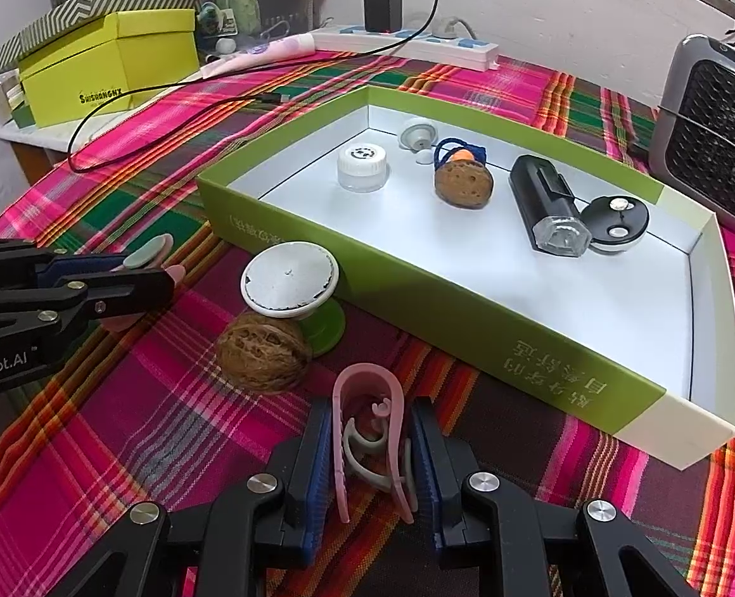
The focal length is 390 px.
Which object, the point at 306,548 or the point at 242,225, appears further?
the point at 242,225

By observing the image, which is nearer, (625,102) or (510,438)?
(510,438)

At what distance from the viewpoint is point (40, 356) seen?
89mm

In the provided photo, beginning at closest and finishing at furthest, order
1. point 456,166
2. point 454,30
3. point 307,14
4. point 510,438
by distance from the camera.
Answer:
point 510,438 < point 456,166 < point 454,30 < point 307,14

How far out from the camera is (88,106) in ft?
1.22

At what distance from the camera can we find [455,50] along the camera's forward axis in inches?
14.96

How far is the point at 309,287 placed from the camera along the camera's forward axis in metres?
0.13

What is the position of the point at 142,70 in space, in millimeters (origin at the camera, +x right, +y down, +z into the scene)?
(-272, -280, 356)

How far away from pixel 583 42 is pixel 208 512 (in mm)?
655

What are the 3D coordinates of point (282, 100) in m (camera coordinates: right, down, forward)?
(-0.077, -0.181, 0.317)

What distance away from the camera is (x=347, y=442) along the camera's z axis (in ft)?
0.37

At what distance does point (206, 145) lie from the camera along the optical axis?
268mm

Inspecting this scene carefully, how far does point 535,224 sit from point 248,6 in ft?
1.83

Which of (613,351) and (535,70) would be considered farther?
(535,70)

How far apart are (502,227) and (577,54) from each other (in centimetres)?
47.9

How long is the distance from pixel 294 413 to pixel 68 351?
0.398 ft

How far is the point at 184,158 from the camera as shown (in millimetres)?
257

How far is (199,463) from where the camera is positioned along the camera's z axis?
0.12m

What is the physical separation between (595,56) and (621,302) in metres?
0.50

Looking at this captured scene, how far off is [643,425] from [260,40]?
0.67 metres

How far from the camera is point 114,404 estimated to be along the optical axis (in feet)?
0.43

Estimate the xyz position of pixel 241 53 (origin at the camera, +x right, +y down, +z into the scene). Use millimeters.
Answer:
(-156, -307, 400)

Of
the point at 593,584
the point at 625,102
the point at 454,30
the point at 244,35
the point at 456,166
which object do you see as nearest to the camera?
the point at 593,584
